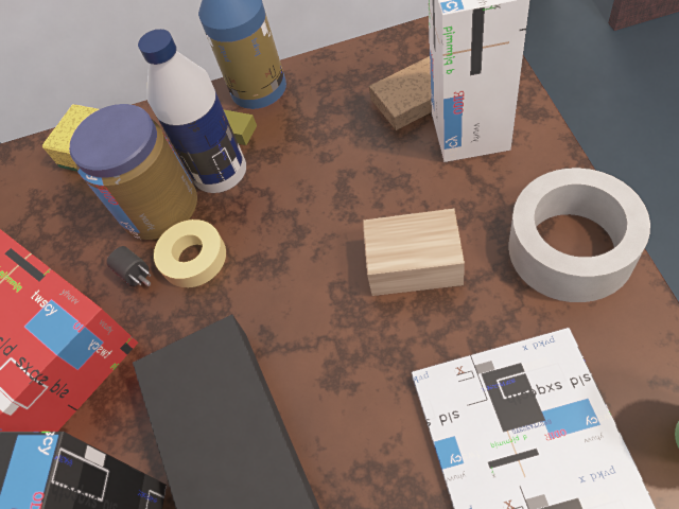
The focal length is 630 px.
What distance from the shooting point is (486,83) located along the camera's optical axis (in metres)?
0.564

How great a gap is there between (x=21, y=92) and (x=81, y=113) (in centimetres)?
39.4

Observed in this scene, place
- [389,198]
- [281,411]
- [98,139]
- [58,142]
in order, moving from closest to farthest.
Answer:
1. [281,411]
2. [98,139]
3. [389,198]
4. [58,142]

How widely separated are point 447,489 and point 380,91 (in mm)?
416

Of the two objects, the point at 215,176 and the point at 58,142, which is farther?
the point at 58,142

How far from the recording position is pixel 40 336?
52.7 centimetres

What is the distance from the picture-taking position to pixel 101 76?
3.404 ft

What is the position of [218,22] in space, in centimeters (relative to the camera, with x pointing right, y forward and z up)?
(-12.3, 63.5, 23.5)

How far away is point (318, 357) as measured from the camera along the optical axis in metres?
0.561

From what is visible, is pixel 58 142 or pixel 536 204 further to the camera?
pixel 58 142

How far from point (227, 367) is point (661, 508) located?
0.348 m

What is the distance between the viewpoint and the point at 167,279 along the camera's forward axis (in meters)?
0.624

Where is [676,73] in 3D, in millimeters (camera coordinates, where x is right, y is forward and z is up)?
(913, 1698, 491)

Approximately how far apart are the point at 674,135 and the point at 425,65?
46.36 inches

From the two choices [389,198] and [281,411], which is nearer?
[281,411]

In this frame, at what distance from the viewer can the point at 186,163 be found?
2.117 ft

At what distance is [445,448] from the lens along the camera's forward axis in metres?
0.493

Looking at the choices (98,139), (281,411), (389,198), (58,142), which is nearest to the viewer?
(281,411)

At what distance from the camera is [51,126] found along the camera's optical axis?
3.592 ft

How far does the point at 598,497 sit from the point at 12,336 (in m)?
0.486

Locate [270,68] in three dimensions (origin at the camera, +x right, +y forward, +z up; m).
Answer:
(-0.077, 0.698, 0.208)

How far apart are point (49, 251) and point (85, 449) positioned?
0.328 meters

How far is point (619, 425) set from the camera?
49.4 cm
